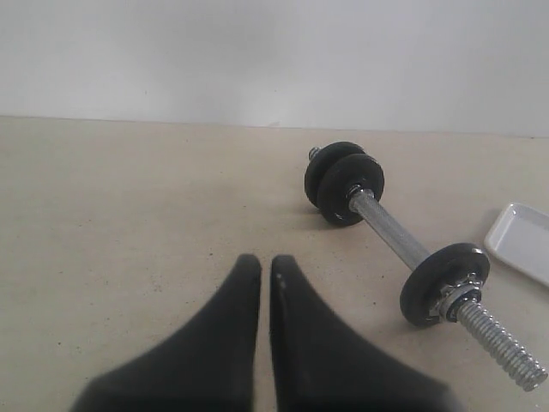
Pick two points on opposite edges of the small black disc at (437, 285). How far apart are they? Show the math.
Actual size ≈ 8.8 cm
Edge pixels: (404, 315), (479, 249)
Size in pixels = √((479 - 404)² + (315 - 249)²) = 100 px
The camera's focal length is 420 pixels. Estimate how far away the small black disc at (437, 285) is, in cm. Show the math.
Distance from the camera = focal length × actual size / size in pixels = 420 × 8.8 / 100 = 37.0 cm
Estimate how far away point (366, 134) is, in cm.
82.2
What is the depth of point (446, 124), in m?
0.910
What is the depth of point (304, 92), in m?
0.729
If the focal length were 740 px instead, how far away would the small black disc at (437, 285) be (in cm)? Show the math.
Distance from the camera = focal length × actual size / size in pixels = 740 × 8.8 / 100 = 65.1 cm
